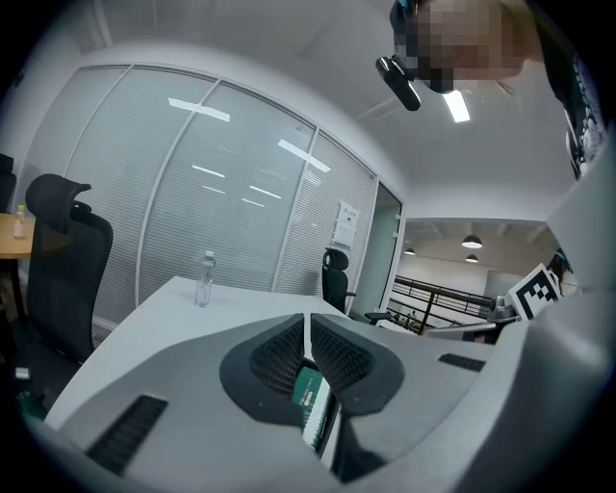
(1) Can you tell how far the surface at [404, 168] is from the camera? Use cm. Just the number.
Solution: 227
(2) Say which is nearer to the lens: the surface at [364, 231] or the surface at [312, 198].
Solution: surface at [312, 198]
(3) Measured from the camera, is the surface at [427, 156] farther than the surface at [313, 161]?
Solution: Yes.
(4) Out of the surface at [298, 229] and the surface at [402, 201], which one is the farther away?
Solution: surface at [402, 201]
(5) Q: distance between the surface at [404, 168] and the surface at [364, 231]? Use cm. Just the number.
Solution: 181
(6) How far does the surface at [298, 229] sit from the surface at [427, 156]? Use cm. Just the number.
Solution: 304
